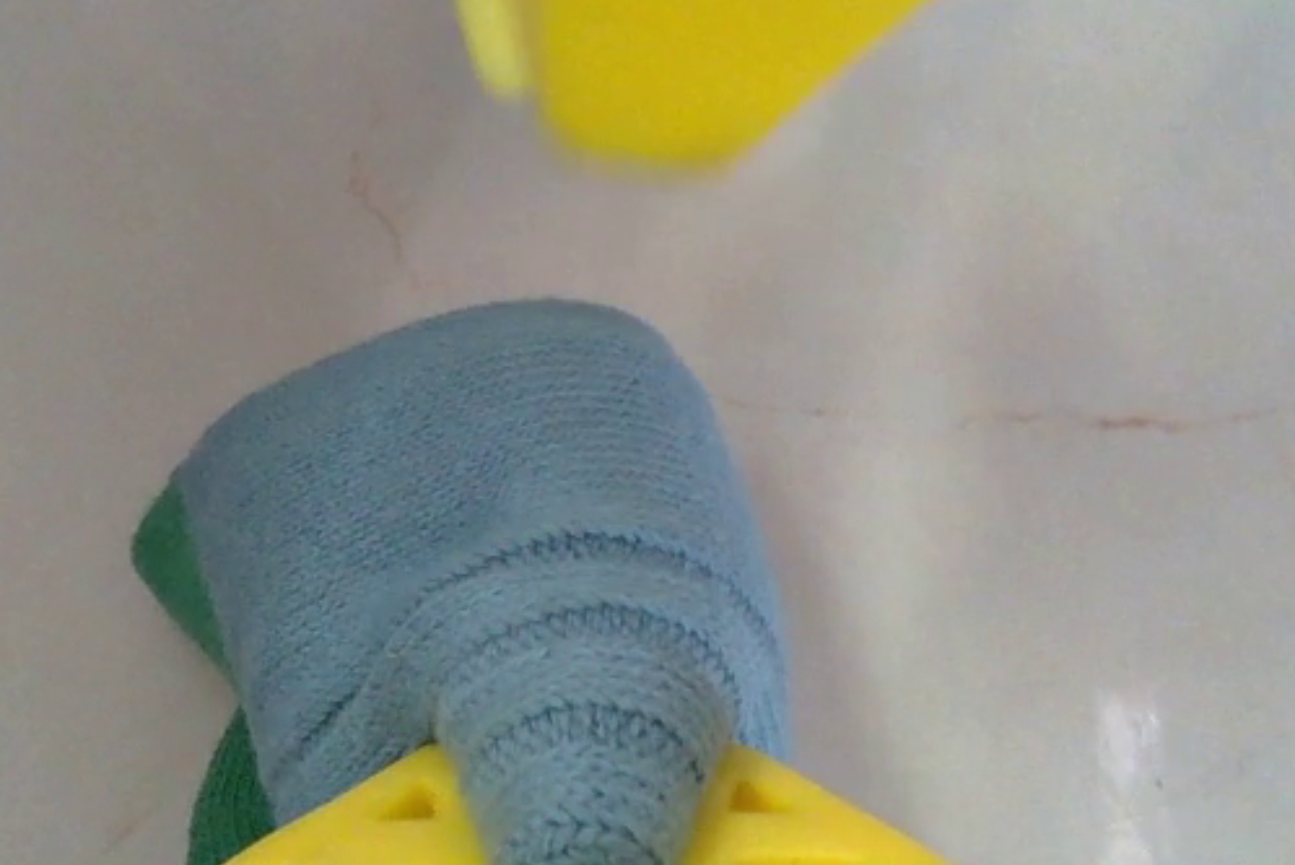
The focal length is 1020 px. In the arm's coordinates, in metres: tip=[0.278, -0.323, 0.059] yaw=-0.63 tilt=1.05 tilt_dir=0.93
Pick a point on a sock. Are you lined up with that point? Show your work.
Sock: at (481, 544)
Going straight down, the gripper lands at: (589, 817)
Error right in the image ≈ -0.010 m
Error up in the image ≈ 0.022 m
Image right, in the arm's axes = (cos(yaw), sin(yaw)) = (cos(-0.63), sin(-0.63)) = (0.808, -0.589)
Image up, in the arm's axes = (-sin(yaw), cos(yaw)) = (0.589, 0.808)
Move = error right * image right + error up * image up = -0.010 * (0.808, -0.589) + 0.022 * (0.589, 0.808) = (0.005, 0.024) m
New position = tip + move = (0.278, -0.323) + (0.005, 0.024) = (0.283, -0.299) m
Distance to move = sqrt(0.005^2 + 0.024^2) = 0.025 m
Lined up (within 0.02 m)? 0.025 >= 0.02, so no
